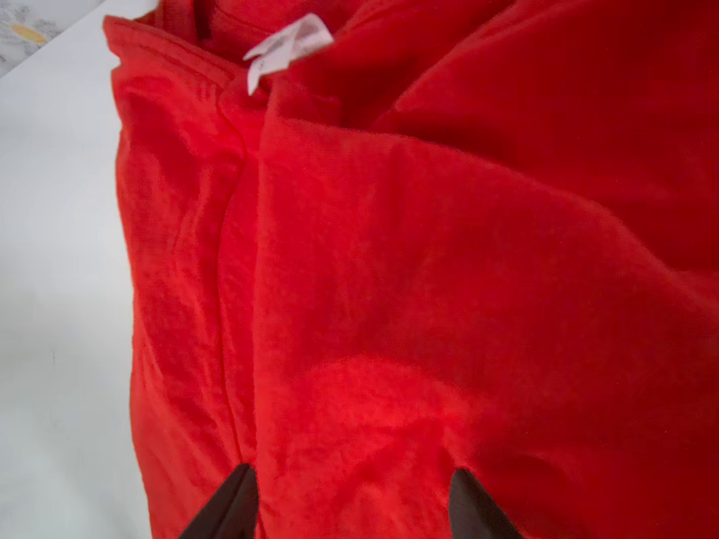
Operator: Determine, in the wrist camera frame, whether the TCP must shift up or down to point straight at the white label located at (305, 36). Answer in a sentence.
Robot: To be aimed dead at the white label located at (305, 36), I should move in my camera view up.
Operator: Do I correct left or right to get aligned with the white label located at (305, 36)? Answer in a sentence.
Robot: The white label located at (305, 36) lies to the gripper's left.
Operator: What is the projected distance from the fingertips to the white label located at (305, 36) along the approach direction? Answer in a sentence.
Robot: Projected onto the approach axis, the distance from the fingertips to the white label located at (305, 36) comes to 7.2 centimeters.
